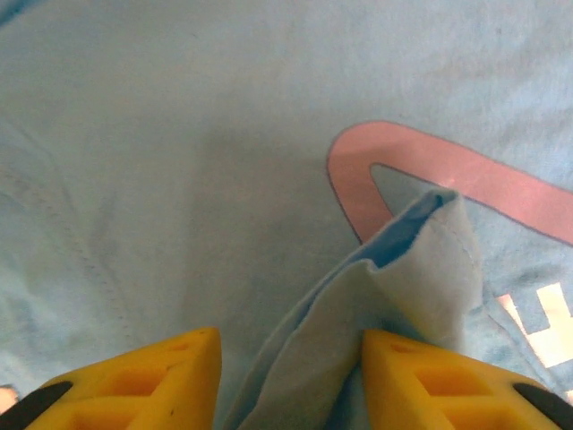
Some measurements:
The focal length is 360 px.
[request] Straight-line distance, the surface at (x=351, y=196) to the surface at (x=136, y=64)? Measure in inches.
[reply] Just about 3.1in.
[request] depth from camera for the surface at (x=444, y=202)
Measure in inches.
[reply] Roughly 3.7in.
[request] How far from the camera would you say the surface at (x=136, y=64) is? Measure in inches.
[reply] Around 4.4in.
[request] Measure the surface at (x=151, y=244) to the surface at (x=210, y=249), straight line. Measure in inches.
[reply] About 0.8in, straight-line.
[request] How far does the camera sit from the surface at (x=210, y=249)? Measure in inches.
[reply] Approximately 4.4in.
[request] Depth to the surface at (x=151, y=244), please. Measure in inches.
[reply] Maybe 4.4in.
